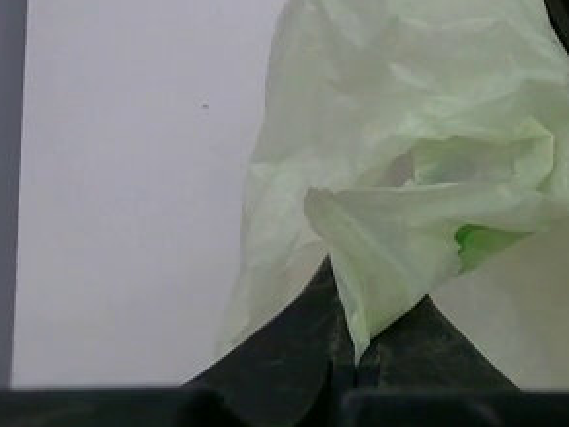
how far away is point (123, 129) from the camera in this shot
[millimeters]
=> 486 millimeters.
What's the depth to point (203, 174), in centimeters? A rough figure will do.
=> 45 centimeters.
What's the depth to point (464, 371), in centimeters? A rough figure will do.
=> 8 centimeters.
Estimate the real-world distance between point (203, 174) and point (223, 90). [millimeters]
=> 55 millimeters.
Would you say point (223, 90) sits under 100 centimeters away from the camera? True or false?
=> True.
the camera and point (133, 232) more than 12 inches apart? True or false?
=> True.
